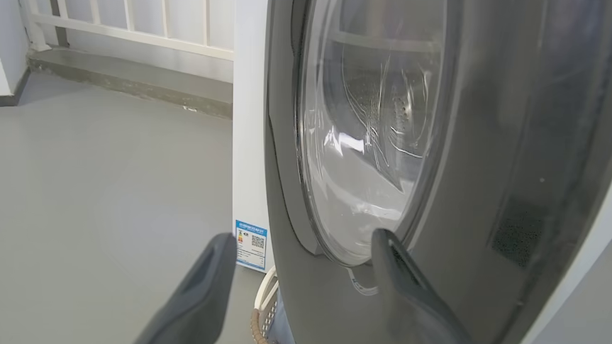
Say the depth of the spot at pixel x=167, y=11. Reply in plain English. From the look of it, the spot at pixel x=167, y=11 is 1.27 metres from the camera.
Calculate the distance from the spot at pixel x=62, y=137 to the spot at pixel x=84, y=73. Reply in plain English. Taking depth into account, the spot at pixel x=62, y=137 and the spot at pixel x=84, y=73 are 0.47 metres apart.
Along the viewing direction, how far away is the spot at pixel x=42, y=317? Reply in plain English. From where the picture was taken, the spot at pixel x=42, y=317 is about 0.56 metres away.
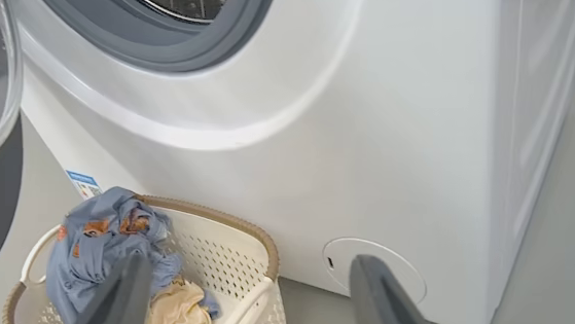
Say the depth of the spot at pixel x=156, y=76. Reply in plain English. From the look of it, the spot at pixel x=156, y=76 is 0.48 metres from the camera.
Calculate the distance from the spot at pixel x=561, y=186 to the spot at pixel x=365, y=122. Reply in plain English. Taking depth into account, the spot at pixel x=561, y=186 and the spot at pixel x=365, y=122 are 0.37 metres apart.
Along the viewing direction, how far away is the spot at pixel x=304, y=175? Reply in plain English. From where the picture was taken, the spot at pixel x=304, y=175 is about 0.44 metres away.
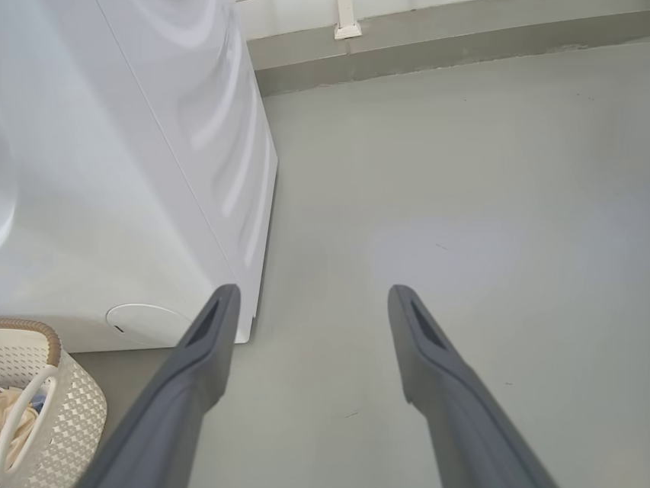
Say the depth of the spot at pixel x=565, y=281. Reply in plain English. From the look of it, the spot at pixel x=565, y=281 is 0.45 metres from the camera.
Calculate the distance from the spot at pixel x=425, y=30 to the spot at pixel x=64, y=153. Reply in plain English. Taking depth into account, the spot at pixel x=425, y=30 and the spot at pixel x=64, y=153 are 0.82 metres apart.
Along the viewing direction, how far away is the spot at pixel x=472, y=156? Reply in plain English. From where the picture was taken, the spot at pixel x=472, y=156 is about 0.62 metres away.
